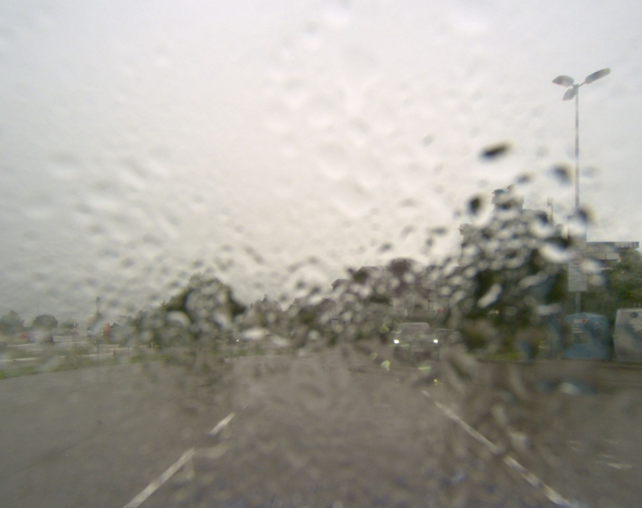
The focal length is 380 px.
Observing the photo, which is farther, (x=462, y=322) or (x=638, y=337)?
(x=462, y=322)

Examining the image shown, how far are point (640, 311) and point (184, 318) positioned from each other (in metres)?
23.4

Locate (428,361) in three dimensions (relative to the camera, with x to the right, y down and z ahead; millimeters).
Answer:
(4627, 4574, 15461)

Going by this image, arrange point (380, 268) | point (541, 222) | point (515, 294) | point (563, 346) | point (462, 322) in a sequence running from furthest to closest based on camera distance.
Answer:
1. point (380, 268)
2. point (462, 322)
3. point (541, 222)
4. point (515, 294)
5. point (563, 346)

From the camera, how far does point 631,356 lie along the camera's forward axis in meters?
11.0

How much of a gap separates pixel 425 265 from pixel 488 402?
61.5 metres

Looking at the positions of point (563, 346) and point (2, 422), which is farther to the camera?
point (563, 346)

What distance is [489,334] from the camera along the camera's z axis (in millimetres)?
37235

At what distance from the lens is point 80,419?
661 cm

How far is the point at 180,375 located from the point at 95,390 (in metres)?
3.05

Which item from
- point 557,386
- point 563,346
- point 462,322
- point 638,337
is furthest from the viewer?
point 462,322

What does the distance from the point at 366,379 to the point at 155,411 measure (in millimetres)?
5906

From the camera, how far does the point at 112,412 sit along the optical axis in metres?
7.03

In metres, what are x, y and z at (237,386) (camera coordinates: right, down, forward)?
(-2.27, 3.62, 9.87)

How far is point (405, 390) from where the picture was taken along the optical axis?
28.5 ft

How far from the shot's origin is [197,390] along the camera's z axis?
9.66m

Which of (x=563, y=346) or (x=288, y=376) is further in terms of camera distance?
(x=563, y=346)

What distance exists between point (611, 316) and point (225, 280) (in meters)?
20.7

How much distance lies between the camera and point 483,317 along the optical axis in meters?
37.8

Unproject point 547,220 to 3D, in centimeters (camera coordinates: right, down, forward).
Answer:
(979, -136, 1669)

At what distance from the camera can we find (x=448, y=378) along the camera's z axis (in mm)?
10675

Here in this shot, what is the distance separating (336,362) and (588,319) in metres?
9.36

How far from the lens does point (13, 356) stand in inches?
1056
